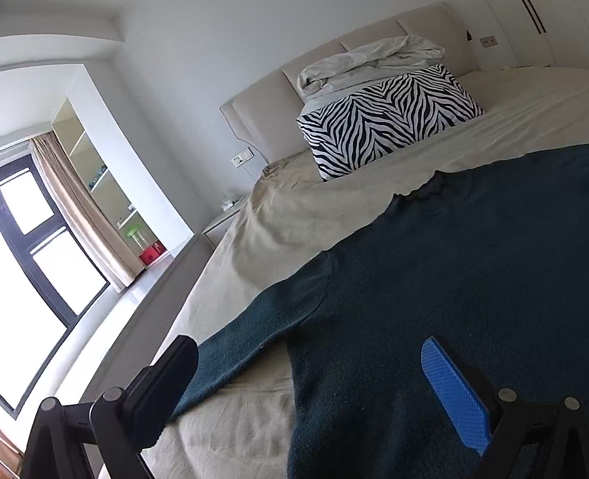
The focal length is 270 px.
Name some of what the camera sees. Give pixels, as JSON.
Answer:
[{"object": "bed", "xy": [552, 104]}]

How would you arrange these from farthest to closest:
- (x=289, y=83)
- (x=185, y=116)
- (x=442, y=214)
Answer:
(x=185, y=116) → (x=289, y=83) → (x=442, y=214)

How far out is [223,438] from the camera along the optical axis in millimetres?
251

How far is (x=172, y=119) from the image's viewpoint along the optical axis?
6.351 ft

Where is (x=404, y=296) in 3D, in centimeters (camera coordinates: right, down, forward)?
(12.5, 6.4, 28.8)

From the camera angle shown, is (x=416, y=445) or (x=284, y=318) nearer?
(x=416, y=445)

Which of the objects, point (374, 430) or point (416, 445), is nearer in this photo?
point (416, 445)

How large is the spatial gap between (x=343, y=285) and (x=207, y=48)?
2.106m

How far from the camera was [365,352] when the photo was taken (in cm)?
25.8

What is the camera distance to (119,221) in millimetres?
2081

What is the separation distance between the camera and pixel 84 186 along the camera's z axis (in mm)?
1875

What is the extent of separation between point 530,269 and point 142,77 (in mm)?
2615

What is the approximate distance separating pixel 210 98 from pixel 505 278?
2.150 meters

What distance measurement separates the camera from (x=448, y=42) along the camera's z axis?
4.096ft

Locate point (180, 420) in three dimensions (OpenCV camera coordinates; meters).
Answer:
(-0.175, 0.263, 0.313)

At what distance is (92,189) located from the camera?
6.330ft

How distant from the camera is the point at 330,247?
0.493 m

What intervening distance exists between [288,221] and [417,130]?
19.17 inches
